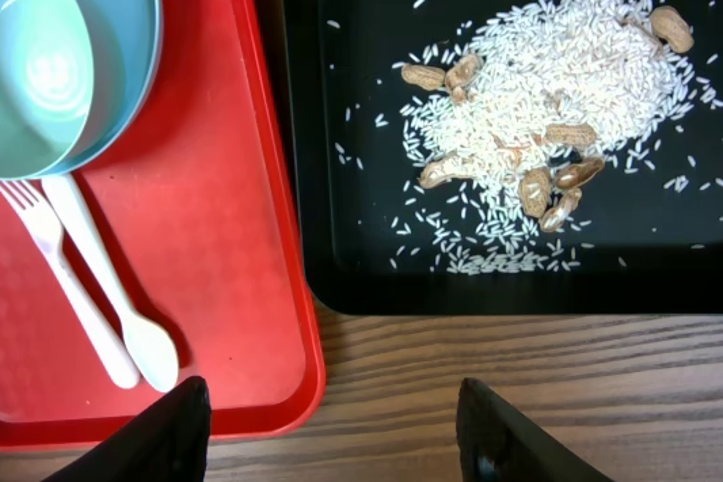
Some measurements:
how far is the white spoon at (151,346) away from the gripper tips
[inches] Round it. -> 9 inches.
remaining fingertip advance to the black tray at (678,279), in inches? Round it. -> 5 inches.
Give the lateral move that would center the gripper on the black tray at (678,279). [inches] Round it. -> 7 inches right.
